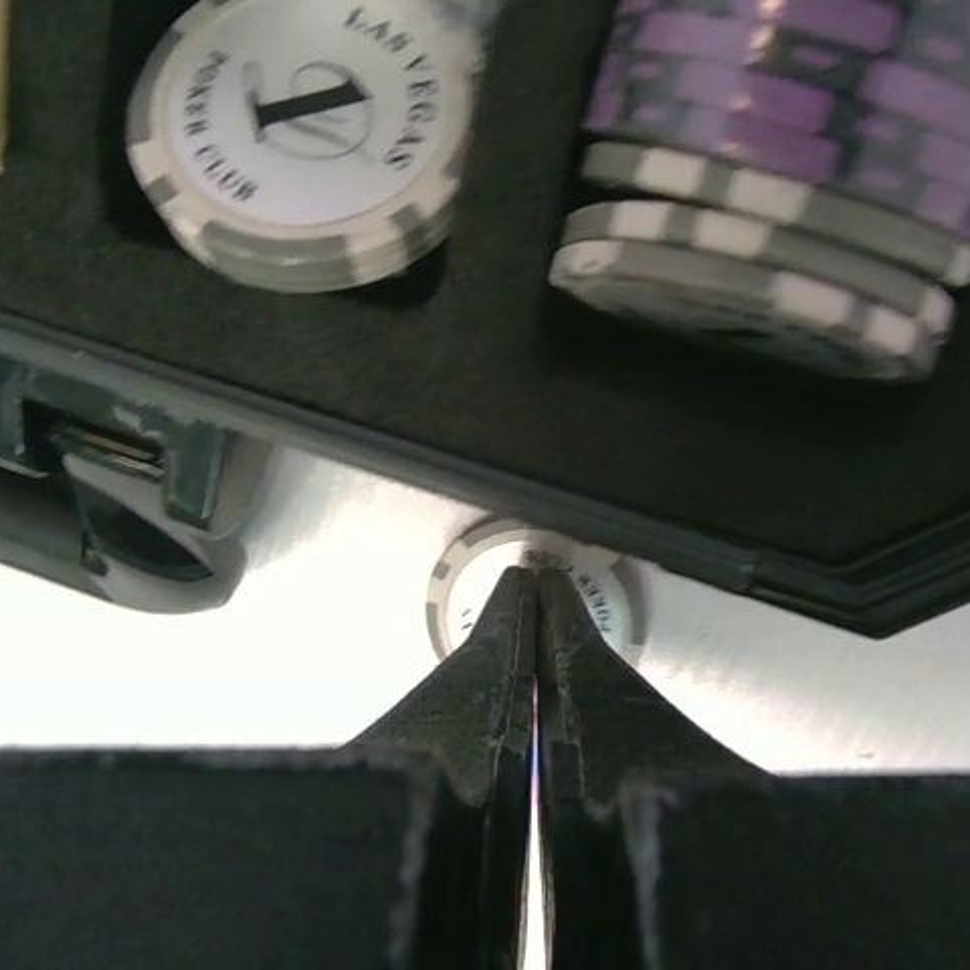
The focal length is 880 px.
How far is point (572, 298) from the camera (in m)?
0.092
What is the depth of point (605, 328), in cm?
9.3
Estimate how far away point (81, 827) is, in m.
0.031
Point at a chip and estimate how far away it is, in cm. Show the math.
Location: (304, 95)
Edges: (130, 146), (465, 146)
Size in the image = 465 - 130 = 335 px
Actual size ≈ 3.6 cm
Distance from the camera = focal length × actual size / size in the image = 880 × 3.6 / 335 = 9.5 cm
